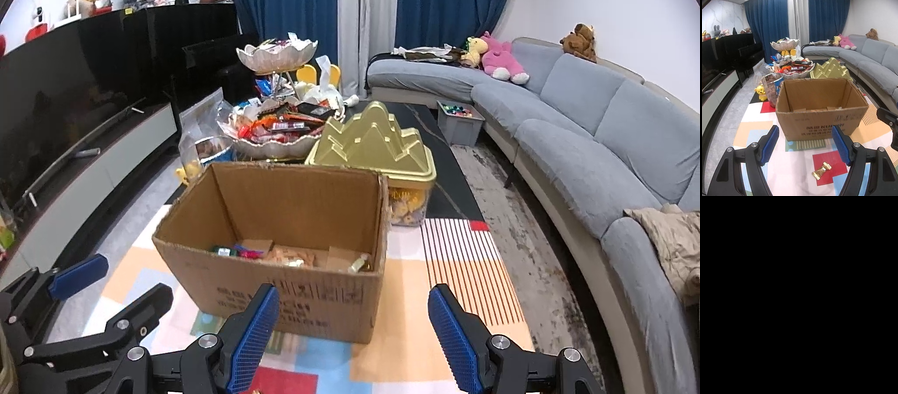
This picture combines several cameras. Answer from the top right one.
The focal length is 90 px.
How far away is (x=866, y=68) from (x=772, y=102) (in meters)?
1.147

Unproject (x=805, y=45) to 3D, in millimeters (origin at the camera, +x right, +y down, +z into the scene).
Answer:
(112, -1370, 2125)

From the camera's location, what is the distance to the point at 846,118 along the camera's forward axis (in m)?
0.207

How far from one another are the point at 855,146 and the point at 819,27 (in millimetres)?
2807

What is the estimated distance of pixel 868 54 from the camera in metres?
1.352

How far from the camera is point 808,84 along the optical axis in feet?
1.023

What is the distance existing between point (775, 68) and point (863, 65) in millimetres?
1107

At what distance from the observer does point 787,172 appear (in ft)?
0.671

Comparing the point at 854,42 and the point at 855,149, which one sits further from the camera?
the point at 854,42

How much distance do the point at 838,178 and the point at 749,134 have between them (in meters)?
0.355

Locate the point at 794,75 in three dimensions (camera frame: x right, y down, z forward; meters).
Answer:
(-0.029, -0.112, 0.454)

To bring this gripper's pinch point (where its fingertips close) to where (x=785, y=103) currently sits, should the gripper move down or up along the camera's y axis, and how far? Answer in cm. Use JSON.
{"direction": "up", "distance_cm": 2.4}

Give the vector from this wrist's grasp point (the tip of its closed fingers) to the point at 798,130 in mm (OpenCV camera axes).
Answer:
(-13, 44, 108)

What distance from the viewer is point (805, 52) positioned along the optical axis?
5.715 ft

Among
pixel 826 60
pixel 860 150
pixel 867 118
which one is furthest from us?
pixel 826 60

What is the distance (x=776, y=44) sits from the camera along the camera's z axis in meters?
0.476

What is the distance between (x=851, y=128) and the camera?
244 mm

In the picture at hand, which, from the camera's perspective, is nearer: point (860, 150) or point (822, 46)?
point (860, 150)

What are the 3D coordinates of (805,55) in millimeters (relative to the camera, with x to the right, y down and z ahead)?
(95, -880, 1781)

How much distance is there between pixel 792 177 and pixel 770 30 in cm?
272.8

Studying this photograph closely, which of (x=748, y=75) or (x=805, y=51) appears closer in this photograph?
(x=805, y=51)

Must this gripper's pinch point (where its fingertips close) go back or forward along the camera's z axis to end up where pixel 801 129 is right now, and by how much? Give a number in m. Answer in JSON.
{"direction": "forward", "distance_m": 0.104}

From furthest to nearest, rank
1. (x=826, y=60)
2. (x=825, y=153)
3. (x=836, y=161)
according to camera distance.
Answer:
(x=826, y=60) > (x=825, y=153) > (x=836, y=161)

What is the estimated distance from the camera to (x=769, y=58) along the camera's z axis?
2.339m

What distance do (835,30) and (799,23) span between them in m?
1.026

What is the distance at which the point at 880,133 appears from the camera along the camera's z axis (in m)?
0.252

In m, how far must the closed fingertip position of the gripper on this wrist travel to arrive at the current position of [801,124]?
0.093
